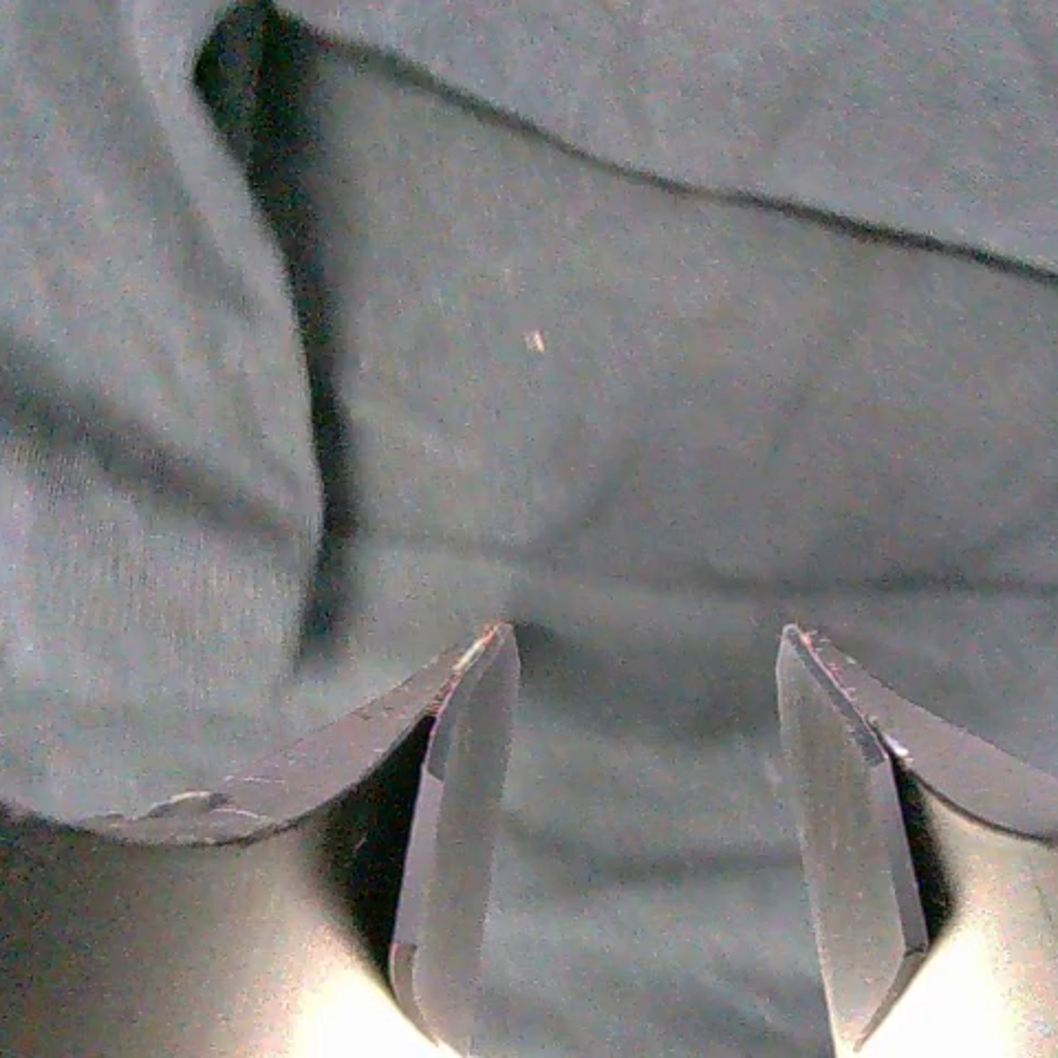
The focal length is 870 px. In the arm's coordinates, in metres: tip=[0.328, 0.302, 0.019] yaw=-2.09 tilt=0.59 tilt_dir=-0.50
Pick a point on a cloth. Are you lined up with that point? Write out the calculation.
Cloth: pixel (642, 331)
Spot straight below the gripper: (645, 616)
Offset right in the image ≈ 0.000 m
Offset up in the image ≈ 0.052 m
Image right, in the arm's axes = (cos(yaw), sin(yaw)) = (cos(-2.09), sin(-2.09)) = (-0.496, -0.868)
Image up, in the arm's axes = (-sin(yaw), cos(yaw)) = (0.868, -0.496)
Move = offset right × image right + offset up × image up = 0.000 × (-0.496, -0.868) + 0.052 × (0.868, -0.496) = (0.045, -0.026) m
New position = tip + move = (0.328, 0.302) + (0.045, -0.026) = (0.373, 0.276) m
Length of the move = √(0.045² + (-0.026)²) = 0.052 m
Lined up (within 0.02 m)? 0.052 ≥ 0.02, so no
